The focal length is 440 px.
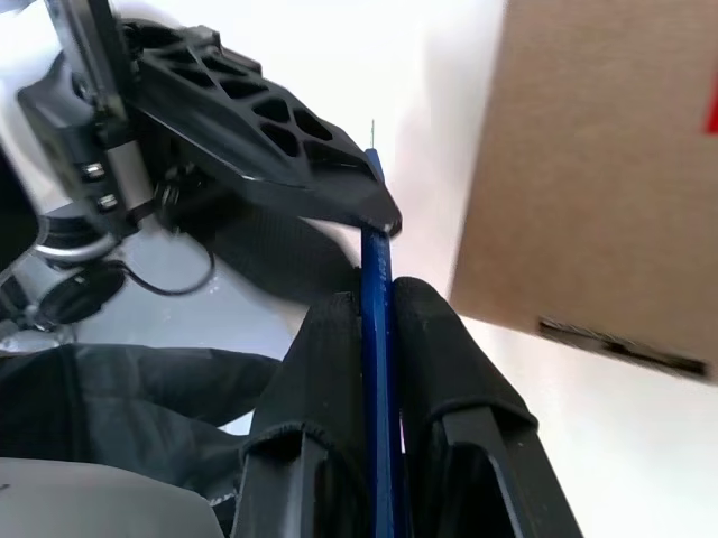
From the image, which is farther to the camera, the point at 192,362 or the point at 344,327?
the point at 192,362

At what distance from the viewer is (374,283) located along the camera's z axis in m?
0.09

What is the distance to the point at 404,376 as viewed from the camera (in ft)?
0.23

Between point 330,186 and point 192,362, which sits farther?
point 192,362

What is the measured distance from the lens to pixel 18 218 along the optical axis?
111mm

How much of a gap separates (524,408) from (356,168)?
0.06 metres

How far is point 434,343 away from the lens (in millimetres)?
68

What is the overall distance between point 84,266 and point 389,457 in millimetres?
283

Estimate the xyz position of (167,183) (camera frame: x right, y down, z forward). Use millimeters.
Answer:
(-52, -24, 123)

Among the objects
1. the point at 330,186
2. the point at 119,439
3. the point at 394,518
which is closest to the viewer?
the point at 394,518

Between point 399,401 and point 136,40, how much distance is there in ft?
0.39

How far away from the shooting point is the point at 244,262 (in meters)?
0.13

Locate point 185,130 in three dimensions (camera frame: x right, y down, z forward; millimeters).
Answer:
(-39, -32, 102)

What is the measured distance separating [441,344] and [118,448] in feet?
2.15

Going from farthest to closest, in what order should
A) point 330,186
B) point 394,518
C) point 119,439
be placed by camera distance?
point 119,439, point 330,186, point 394,518

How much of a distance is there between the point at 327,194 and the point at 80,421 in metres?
0.64

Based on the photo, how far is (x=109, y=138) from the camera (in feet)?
0.35

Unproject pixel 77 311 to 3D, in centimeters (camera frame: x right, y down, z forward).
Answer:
(-18.6, 3.0, 29.5)

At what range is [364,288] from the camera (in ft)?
0.28

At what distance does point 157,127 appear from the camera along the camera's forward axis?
10.7 cm

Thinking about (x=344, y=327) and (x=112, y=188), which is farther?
(x=112, y=188)

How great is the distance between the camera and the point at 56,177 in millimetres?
118

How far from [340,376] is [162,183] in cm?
8.8
